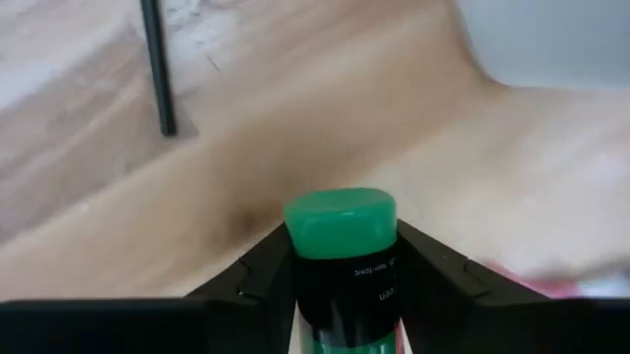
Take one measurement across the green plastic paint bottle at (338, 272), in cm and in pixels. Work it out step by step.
Actual size ≈ 2.6 cm
Opposite edges: (297, 274), (394, 270)
Size in the image = √((394 − 297)² + (274 − 270)²) = 97 px
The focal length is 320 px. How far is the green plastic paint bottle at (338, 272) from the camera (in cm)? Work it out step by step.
Depth = focal length × actual size ÷ size in the image = 320 × 2.6 ÷ 97 = 8.6 cm
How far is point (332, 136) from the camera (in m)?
0.121
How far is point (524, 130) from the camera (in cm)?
13.7
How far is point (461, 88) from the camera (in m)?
0.127
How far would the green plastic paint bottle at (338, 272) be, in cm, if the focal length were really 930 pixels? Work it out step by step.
Depth = focal length × actual size ÷ size in the image = 930 × 2.6 ÷ 97 = 24.9 cm
